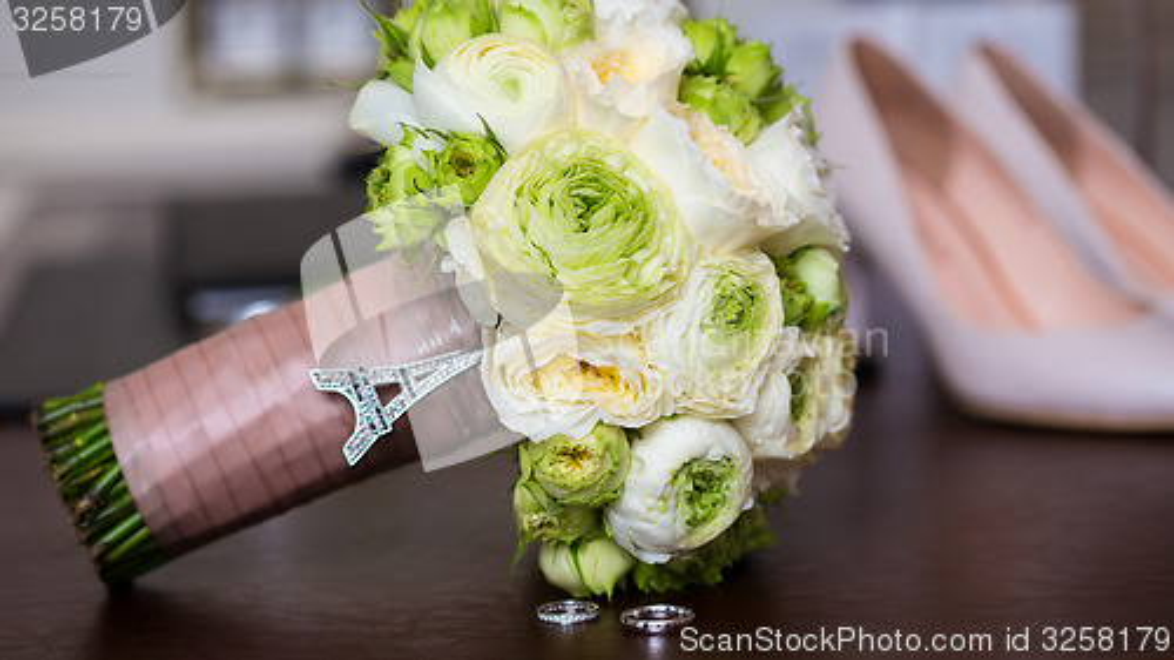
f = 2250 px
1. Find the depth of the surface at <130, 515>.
691 millimetres
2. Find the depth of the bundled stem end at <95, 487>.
688 millimetres
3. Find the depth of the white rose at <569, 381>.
637 millimetres
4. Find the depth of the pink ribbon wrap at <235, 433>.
681 millimetres
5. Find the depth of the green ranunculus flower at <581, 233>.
617 millimetres
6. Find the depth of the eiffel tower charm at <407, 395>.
656 millimetres
